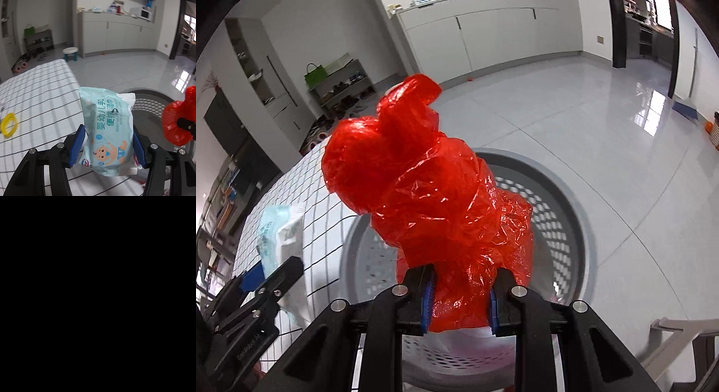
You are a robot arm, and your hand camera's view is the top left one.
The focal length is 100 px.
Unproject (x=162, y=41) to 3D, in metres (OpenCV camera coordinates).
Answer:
(1.671, -1.543, 1.935)

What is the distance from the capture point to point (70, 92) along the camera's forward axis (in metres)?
0.310

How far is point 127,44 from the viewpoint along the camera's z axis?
1794 mm

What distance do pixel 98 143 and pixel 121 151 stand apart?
0.027m

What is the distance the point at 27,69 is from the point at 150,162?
2158mm

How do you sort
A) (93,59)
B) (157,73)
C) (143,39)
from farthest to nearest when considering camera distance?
(143,39) > (93,59) > (157,73)

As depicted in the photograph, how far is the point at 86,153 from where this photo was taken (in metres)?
0.096

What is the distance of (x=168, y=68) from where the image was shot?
1.514 m

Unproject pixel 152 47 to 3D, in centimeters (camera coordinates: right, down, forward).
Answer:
(139.3, -136.4, 211.1)

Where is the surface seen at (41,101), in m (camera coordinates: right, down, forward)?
(-0.182, 0.011, 0.283)

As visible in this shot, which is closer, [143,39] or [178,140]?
[178,140]

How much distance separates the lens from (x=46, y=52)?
2192 millimetres

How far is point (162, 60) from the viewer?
181.3cm

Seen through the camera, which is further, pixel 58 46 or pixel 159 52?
pixel 58 46

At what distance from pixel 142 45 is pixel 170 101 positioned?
7.425ft

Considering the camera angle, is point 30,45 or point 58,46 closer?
point 30,45

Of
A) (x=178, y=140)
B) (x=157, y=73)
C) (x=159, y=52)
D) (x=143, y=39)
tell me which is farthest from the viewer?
(x=159, y=52)

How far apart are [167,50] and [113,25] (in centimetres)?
164.5

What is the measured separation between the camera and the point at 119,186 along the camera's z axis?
0.122m

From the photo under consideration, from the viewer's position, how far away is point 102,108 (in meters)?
0.101

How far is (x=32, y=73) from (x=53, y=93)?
0.263 m

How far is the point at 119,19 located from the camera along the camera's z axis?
52.71 inches

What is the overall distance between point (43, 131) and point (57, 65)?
0.369 m
